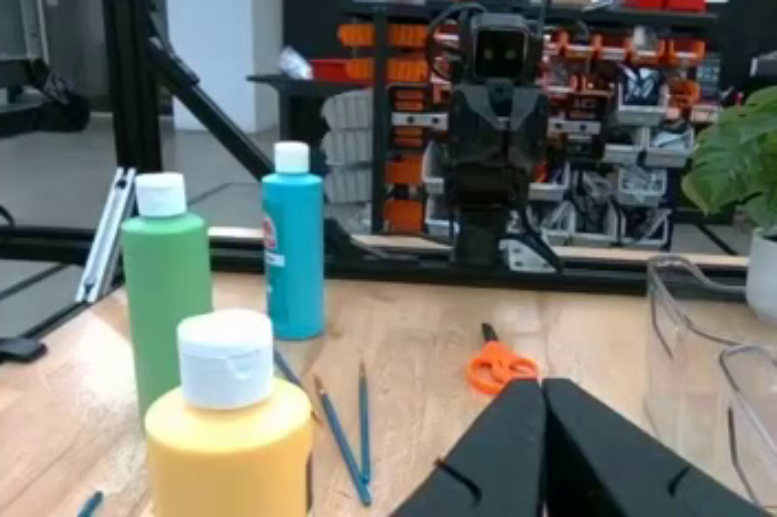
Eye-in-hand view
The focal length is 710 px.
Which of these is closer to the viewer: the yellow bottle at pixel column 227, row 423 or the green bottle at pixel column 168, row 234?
The yellow bottle
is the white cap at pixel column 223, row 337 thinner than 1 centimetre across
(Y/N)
N
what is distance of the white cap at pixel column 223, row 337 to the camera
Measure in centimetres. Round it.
21 centimetres
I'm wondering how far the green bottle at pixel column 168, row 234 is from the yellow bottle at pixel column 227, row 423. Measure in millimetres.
238 millimetres
